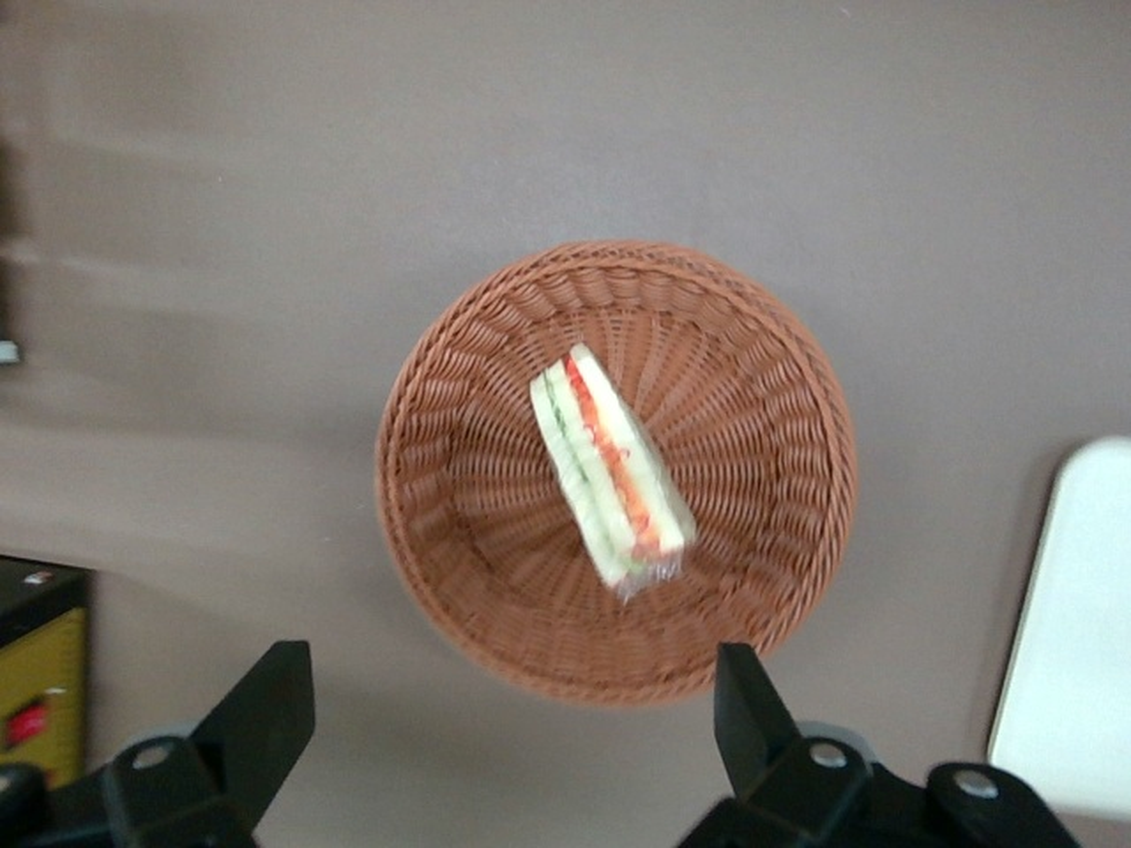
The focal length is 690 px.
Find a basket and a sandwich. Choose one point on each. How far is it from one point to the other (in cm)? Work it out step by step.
Basket: pixel (442, 530), depth ≈ 45.8 cm
Sandwich: pixel (612, 469), depth ≈ 37.4 cm
Offset across the image ≈ 11.7 cm
Depth offset = 45.8 − 37.4 = 8.4 cm
Straight-line distance = √(offset across the image² + depth offset²) = √(11.7² + 8.4²) = 14.4 cm
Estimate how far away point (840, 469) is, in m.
0.406
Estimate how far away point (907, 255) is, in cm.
44.2
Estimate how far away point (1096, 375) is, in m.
0.450
